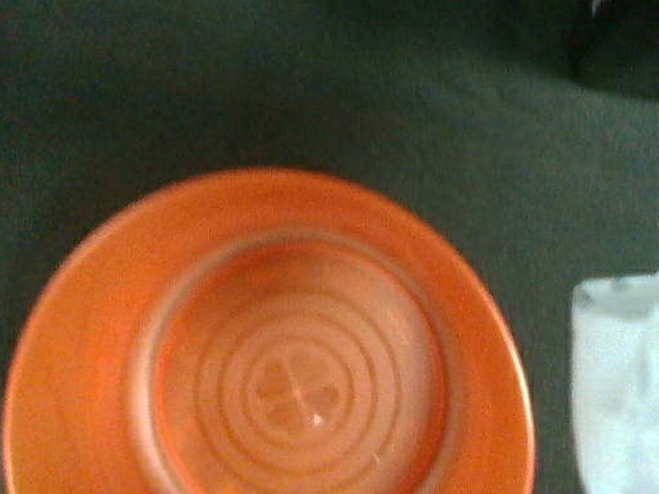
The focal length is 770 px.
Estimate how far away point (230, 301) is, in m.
0.220
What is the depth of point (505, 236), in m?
0.221
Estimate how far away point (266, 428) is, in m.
0.220
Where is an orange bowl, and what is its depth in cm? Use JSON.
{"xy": [263, 331], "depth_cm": 22.0}
